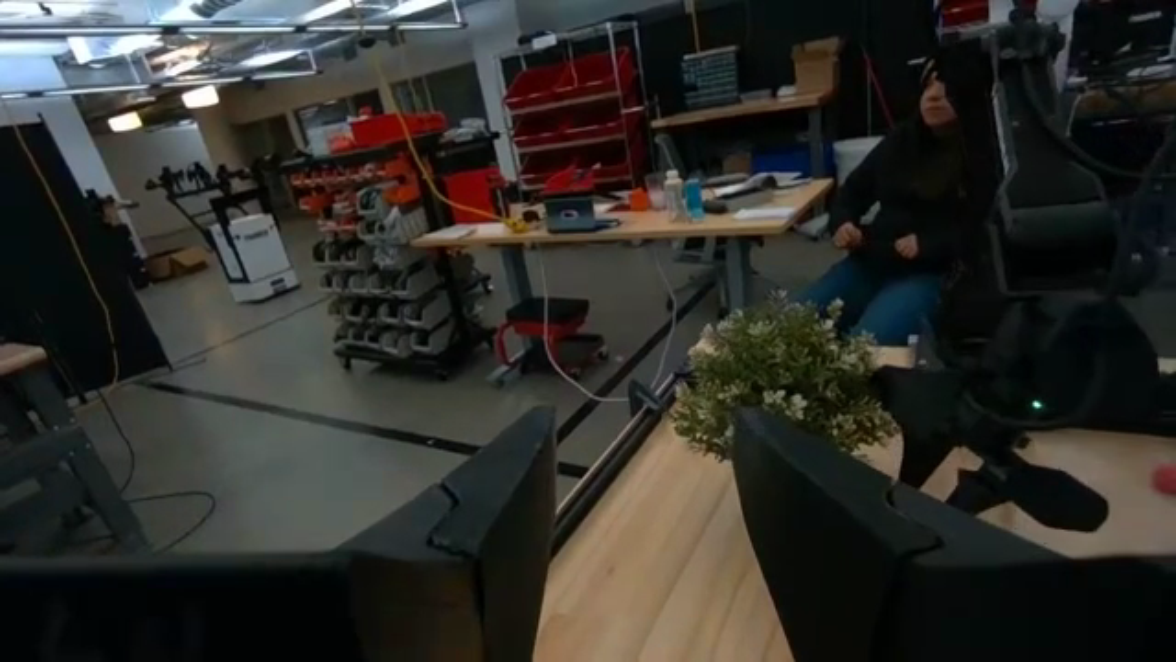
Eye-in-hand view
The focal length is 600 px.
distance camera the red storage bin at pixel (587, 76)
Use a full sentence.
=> Looking through the camera, the red storage bin at pixel (587, 76) is about 5291 millimetres away.
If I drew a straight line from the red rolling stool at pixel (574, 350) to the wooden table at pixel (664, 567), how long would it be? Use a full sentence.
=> The wooden table at pixel (664, 567) lies at a distance from the red rolling stool at pixel (574, 350) of about 2745 millimetres.
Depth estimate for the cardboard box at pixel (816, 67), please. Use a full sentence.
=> The z-distance from the camera to the cardboard box at pixel (816, 67) is 4375 millimetres.
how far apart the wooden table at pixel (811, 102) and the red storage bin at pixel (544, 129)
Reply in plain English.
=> Straight-line distance, the wooden table at pixel (811, 102) to the red storage bin at pixel (544, 129): 2432 millimetres.
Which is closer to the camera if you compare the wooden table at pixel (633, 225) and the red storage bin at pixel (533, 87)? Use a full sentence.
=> Comparing the wooden table at pixel (633, 225) and the red storage bin at pixel (533, 87), the smaller distance from the camera belongs to the wooden table.
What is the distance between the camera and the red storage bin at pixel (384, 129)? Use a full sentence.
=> Relative to the camera, the red storage bin at pixel (384, 129) sits at a depth of 3209 millimetres.
